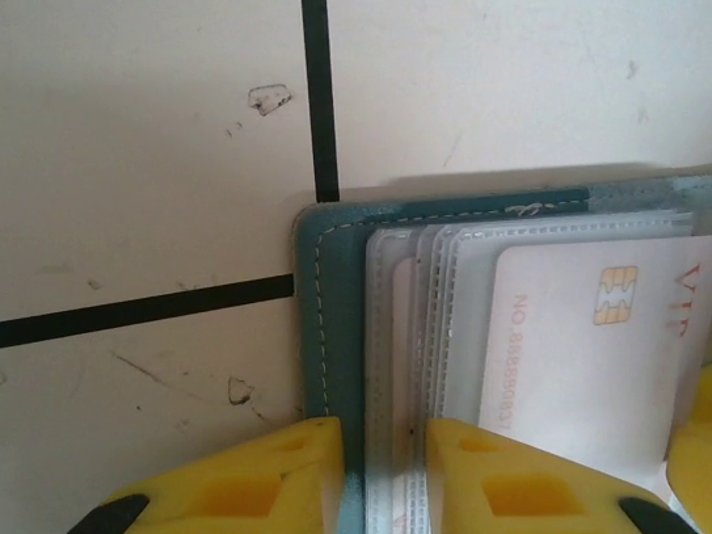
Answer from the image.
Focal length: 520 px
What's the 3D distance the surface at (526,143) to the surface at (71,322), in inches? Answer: 3
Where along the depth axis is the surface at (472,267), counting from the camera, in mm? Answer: 88
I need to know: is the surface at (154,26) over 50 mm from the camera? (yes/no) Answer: Yes
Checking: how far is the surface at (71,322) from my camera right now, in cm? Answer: 8
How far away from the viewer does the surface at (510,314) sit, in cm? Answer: 9
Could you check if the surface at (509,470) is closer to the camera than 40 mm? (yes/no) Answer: No
